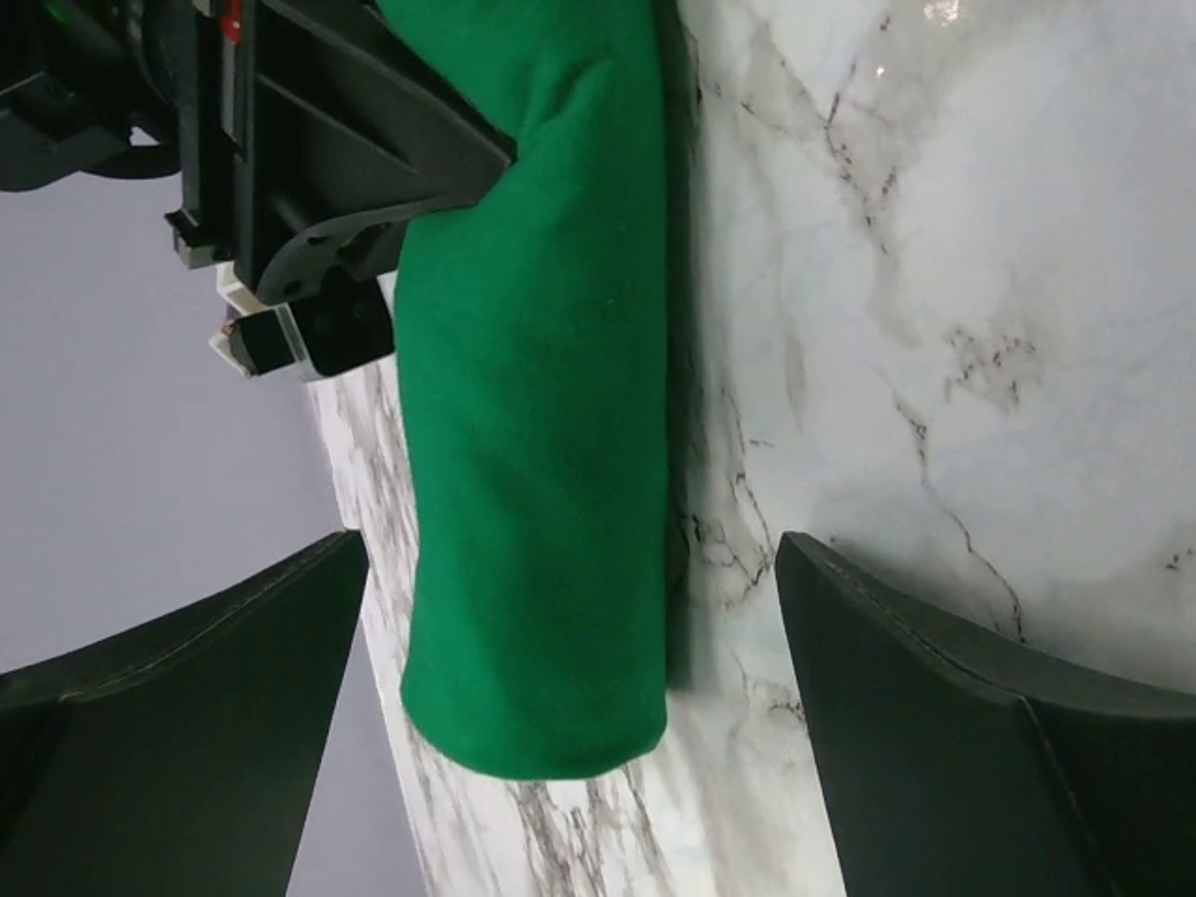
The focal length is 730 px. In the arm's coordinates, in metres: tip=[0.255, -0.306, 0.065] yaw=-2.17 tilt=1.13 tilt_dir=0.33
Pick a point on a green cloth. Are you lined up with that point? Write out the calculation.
Green cloth: at (529, 303)
Spot straight below the gripper: (748, 505)
Gap right in the picture ~ -0.023 m
Gap up in the picture ~ 0.047 m
Picture right, in the arm's axes = (cos(yaw), sin(yaw)) = (cos(-2.17), sin(-2.17)) = (-0.564, -0.826)
Picture up, in the arm's axes = (-sin(yaw), cos(yaw)) = (0.826, -0.564)
Move = gap right * picture right + gap up * picture up = -0.023 * (-0.564, -0.826) + 0.047 * (0.826, -0.564) = (0.052, -0.008) m
Target = tip + move = (0.255, -0.306) + (0.052, -0.008) = (0.307, -0.314) m
Distance to move = sqrt(0.052**2 + (-0.008)**2) = 0.053 m
Lined up (within 0.02 m)? 0.053 >= 0.02, so no
